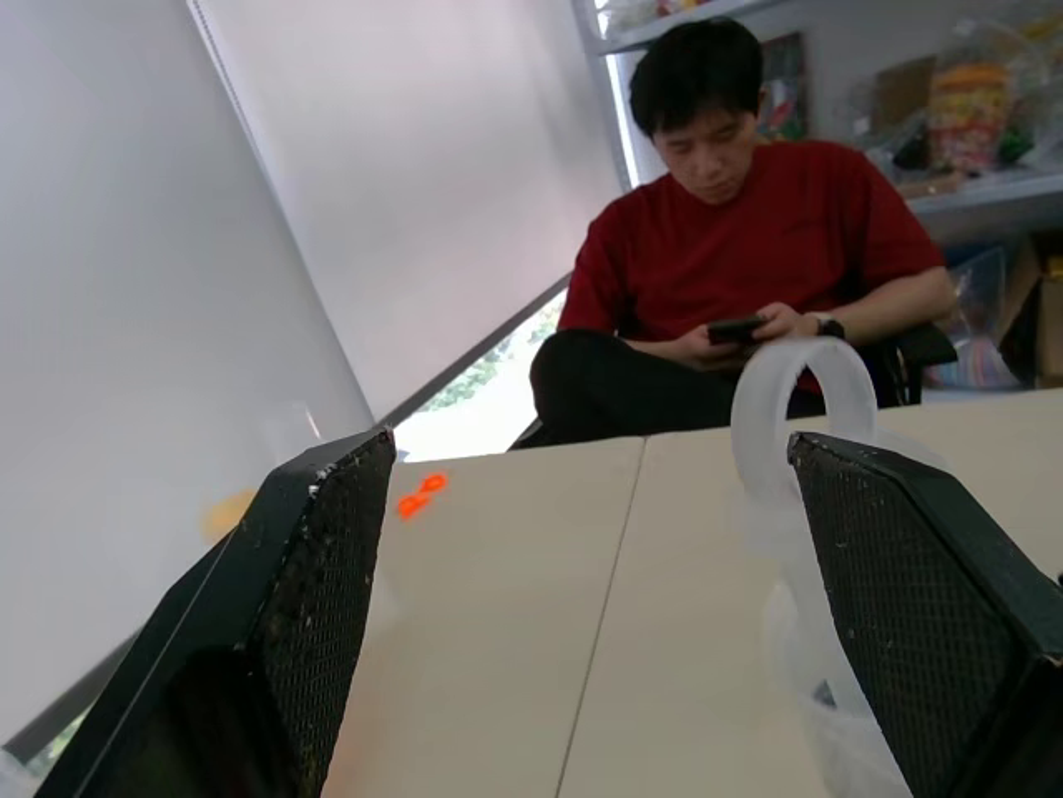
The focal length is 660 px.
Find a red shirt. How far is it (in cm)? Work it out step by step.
Pixel: (818, 231)
Endpoints: (574, 268), (906, 207)
Size in pixels = sqrt((906 - 574)**2 + (268 - 207)**2) = 338 px
Physical size ~ 53.2 cm
Distance from the camera = focal length * physical size / size in pixels = 660 * 53.2 / 338 = 103.9 cm
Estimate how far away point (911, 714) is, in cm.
7.2
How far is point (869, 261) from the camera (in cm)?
101.7
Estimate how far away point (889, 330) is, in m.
0.979
